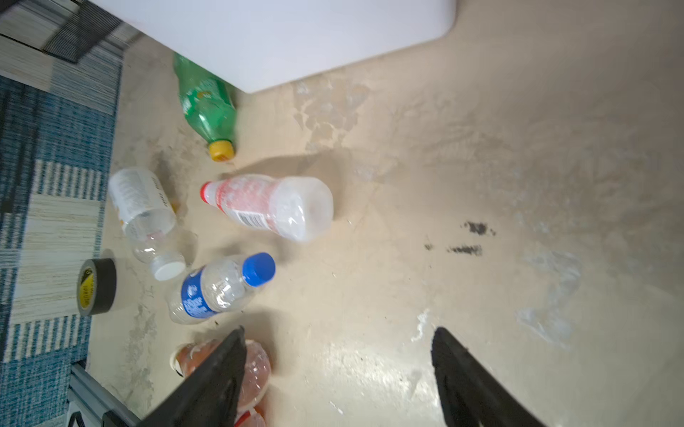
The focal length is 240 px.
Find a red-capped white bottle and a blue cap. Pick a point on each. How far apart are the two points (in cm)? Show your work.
Red-capped white bottle: at (286, 206), depth ≈ 20.4 cm
Blue cap: at (260, 264), depth ≈ 24.2 cm
Difference across the image ≈ 6.4 cm
Depth difference = 24.2 - 20.4 = 3.8 cm
Straight-line distance = √(difference across the image² + depth difference²) = √(6.4² + 3.8²) = 7.4 cm
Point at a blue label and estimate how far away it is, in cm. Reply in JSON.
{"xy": [196, 306], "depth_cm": 26.4}
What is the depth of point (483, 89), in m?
0.194
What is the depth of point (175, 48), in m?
0.244
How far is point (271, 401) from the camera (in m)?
0.268
